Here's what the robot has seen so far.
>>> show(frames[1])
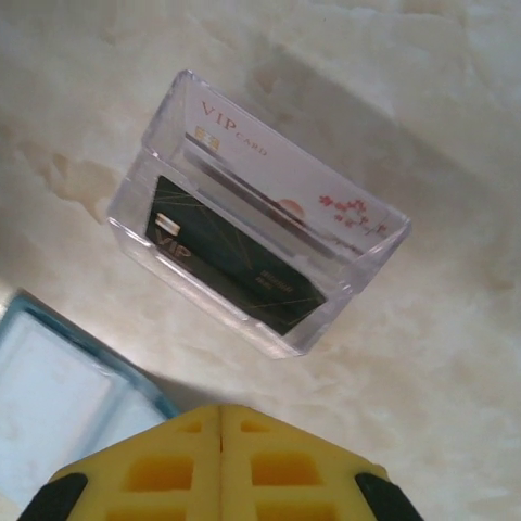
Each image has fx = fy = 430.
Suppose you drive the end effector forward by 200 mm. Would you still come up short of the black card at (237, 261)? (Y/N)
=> N.
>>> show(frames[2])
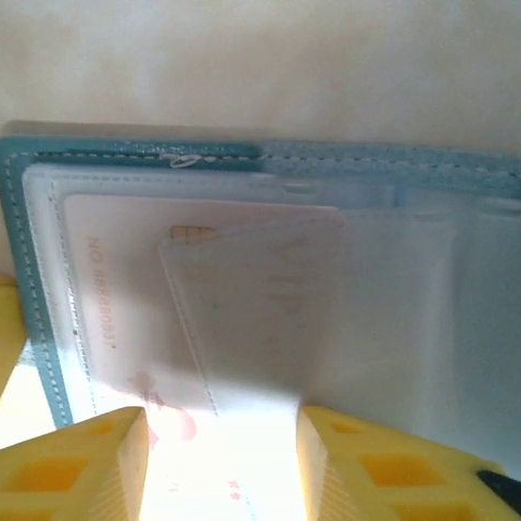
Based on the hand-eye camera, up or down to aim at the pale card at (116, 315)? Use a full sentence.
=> Pointing the TCP at the pale card at (116, 315) means moving it in the image up.
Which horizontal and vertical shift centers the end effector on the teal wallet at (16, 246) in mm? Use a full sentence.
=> Aiming the tool tip at the teal wallet at (16, 246) without moving forward requires 47 mm to the left and 34 mm up.
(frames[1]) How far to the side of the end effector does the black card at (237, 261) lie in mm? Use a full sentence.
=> The sideways correction needed to align the end effector with the black card at (237, 261) is 7 mm to the right.
